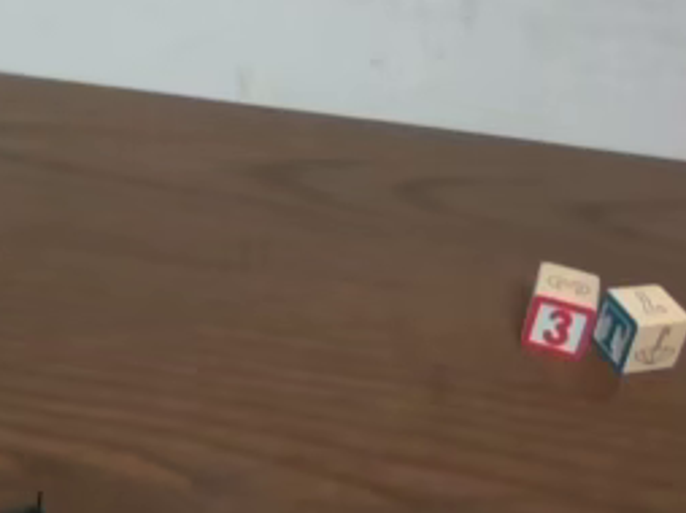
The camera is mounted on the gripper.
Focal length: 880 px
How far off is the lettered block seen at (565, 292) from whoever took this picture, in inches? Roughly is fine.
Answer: ~16 in
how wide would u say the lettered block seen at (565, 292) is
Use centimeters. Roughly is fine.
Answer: ~3 cm
